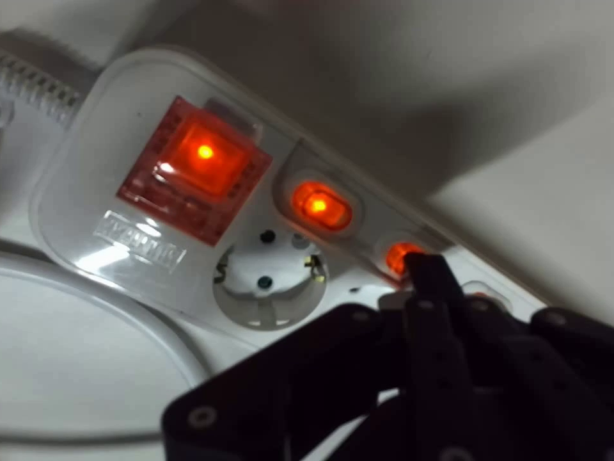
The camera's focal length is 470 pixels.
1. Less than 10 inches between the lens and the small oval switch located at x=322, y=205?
Yes.
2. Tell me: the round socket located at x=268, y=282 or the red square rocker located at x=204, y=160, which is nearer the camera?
The red square rocker.
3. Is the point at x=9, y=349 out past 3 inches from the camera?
Yes.
